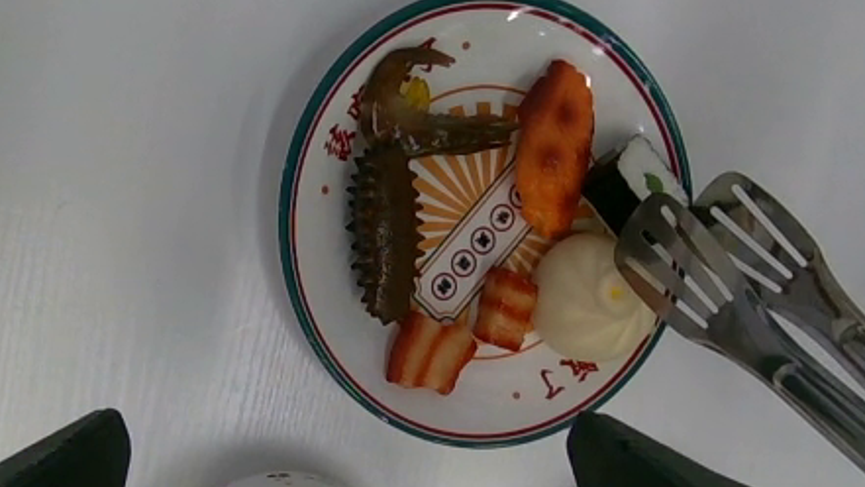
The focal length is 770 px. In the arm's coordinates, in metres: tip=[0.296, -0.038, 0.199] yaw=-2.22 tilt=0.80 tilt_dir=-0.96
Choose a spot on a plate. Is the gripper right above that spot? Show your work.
Plate: pixel (503, 36)
Spot straight below the gripper: (228, 330)
Offset right in the picture ≈ 0.117 m
Offset up in the picture ≈ 0.128 m
Picture right, in the arm's axes = (cos(yaw), sin(yaw)) = (cos(-2.22), sin(-2.22)) = (-0.605, -0.797)
Picture up, in the arm's axes = (-sin(yaw), cos(yaw)) = (0.797, -0.605)
Move = offset right × picture right + offset up × picture up = 0.117 × (-0.605, -0.797) + 0.128 × (0.797, -0.605) = (0.031, -0.171) m
Target = tip + move = (0.296, -0.038) + (0.031, -0.171) = (0.327, -0.209) m
Length of the move = √(0.031² + (-0.171)²) = 0.174 m
Lined up (within 0.02 m)? 0.174 ≥ 0.02, so no
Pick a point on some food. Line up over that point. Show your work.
Food: pixel (554, 114)
Spot straight below the gripper: (228, 330)
Offset right in the picture ≈ 0.139 m
Offset up in the picture ≈ 0.094 m
Picture right, in the arm's axes = (cos(yaw), sin(yaw)) = (cos(-2.22), sin(-2.22)) = (-0.605, -0.797)
Picture up, in the arm's axes = (-sin(yaw), cos(yaw)) = (0.797, -0.605)
Move = offset right × picture right + offset up × picture up = 0.139 × (-0.605, -0.797) + 0.094 × (0.797, -0.605) = (-0.009, -0.168) m
Target = tip + move = (0.296, -0.038) + (-0.009, -0.168) = (0.287, -0.206) m
Length of the move = √((-0.009)² + (-0.168)²) = 0.168 m
Lined up before the move (within 0.02 m)? 0.168 ≥ 0.02, so no
